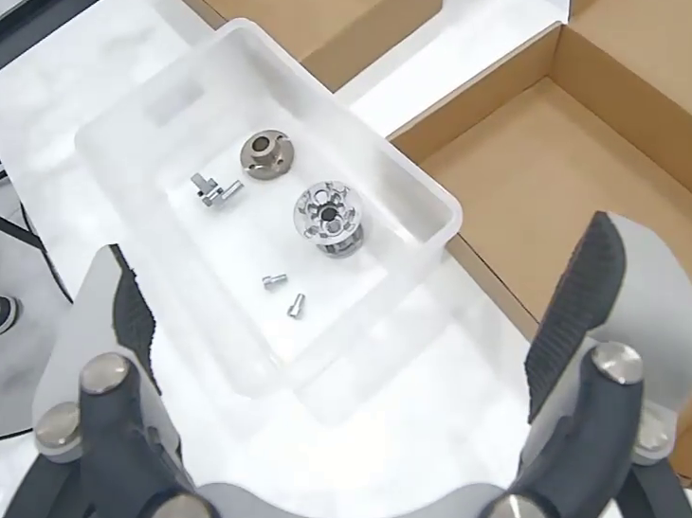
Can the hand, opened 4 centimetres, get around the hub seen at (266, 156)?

no

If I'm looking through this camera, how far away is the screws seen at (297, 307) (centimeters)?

39.9 centimetres

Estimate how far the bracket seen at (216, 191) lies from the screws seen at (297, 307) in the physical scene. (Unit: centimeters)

14.3 centimetres

